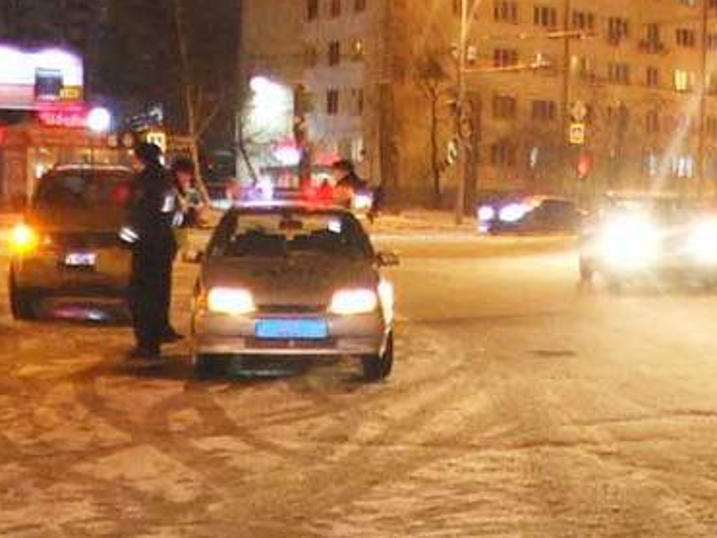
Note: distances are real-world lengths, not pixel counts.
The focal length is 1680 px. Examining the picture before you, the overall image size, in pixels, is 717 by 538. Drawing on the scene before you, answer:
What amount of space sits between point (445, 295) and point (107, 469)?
46.5 ft

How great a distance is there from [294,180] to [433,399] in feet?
160

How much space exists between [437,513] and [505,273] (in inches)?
827

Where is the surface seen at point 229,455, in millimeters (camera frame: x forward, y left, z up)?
(10153, 773, -1118)

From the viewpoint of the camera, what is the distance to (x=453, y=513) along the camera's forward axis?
838 cm

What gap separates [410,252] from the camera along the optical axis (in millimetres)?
37668

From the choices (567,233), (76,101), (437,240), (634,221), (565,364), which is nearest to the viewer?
(565,364)

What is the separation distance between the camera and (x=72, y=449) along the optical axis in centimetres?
1040

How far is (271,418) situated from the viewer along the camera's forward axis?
1165 centimetres

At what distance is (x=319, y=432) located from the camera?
36.2ft

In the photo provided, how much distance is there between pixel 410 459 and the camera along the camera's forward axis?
9965 millimetres

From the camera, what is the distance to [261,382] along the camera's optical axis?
44.6ft

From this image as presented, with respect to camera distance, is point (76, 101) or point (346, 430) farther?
point (76, 101)

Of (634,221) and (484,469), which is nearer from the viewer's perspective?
(484,469)

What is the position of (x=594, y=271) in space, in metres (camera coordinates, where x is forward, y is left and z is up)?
(25.80, -3.63, -0.04)

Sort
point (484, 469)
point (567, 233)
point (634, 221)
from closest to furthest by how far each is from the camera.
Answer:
point (484, 469) < point (634, 221) < point (567, 233)

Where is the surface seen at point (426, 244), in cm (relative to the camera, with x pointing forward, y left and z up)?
(4240, -171, 61)

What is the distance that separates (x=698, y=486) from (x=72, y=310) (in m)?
10.6

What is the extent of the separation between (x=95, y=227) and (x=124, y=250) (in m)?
0.49

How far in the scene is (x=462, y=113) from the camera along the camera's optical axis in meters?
53.2

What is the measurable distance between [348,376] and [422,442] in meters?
3.37

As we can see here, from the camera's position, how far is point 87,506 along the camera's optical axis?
28.4 ft

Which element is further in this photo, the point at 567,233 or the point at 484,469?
the point at 567,233
